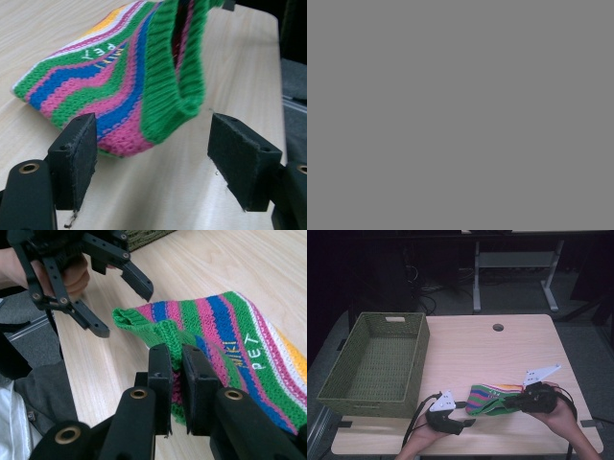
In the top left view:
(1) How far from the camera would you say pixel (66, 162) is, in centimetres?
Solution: About 6.5 centimetres.
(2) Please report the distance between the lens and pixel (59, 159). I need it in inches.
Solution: About 2.6 inches.
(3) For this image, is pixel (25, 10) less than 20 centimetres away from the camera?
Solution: No.
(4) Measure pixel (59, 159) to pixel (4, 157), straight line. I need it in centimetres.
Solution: About 10.2 centimetres.
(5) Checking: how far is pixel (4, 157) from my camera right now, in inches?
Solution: About 5.3 inches.
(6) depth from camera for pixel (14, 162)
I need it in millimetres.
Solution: About 134 millimetres.
